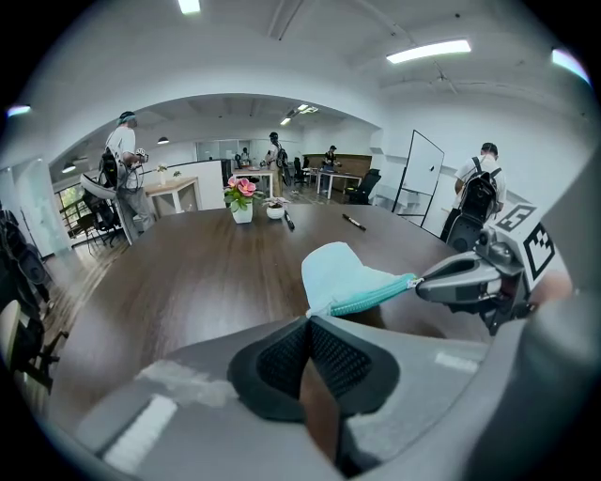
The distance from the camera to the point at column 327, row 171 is 146.4in.
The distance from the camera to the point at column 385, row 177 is 110.9in.
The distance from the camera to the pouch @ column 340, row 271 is 8.0in.
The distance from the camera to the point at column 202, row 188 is 77.8in.
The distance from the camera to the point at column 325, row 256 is 8.6in.
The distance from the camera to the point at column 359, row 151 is 130.4in.
